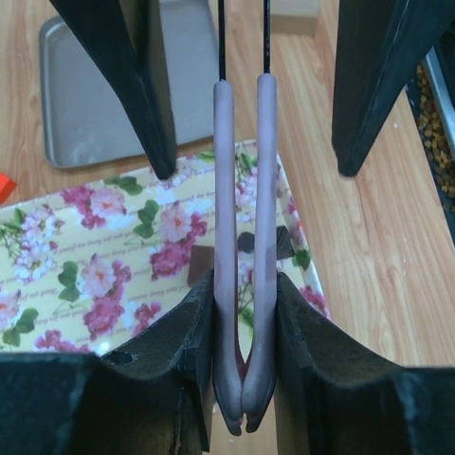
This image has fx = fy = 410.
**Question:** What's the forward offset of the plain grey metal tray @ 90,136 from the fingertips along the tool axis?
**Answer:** 24.2 cm

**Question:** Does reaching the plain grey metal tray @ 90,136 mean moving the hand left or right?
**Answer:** left

